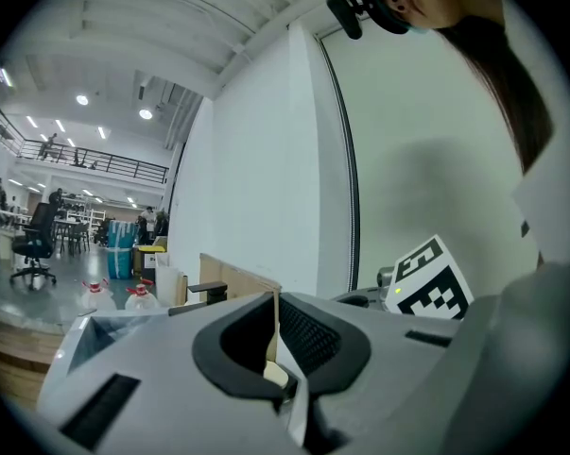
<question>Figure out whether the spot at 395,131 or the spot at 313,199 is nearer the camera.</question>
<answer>spot at 313,199</answer>
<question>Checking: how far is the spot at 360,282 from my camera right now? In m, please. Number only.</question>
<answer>0.412</answer>
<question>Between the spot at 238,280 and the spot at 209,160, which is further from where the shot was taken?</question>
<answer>spot at 209,160</answer>
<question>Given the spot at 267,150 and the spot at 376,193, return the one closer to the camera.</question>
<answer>spot at 376,193</answer>
